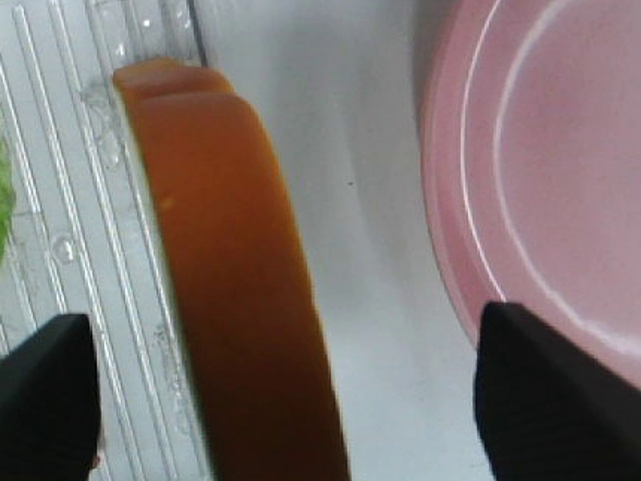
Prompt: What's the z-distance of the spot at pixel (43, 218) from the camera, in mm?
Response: Around 231 mm.

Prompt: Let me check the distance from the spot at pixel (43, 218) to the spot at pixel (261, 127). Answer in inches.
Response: I'd say 5.7 in.

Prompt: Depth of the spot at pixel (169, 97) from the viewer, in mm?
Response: The spot at pixel (169, 97) sits about 114 mm away.

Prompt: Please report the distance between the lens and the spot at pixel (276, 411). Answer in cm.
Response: About 9.9 cm.

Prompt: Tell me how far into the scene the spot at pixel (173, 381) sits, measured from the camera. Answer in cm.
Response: Close to 24.4 cm.

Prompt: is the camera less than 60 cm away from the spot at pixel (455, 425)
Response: yes

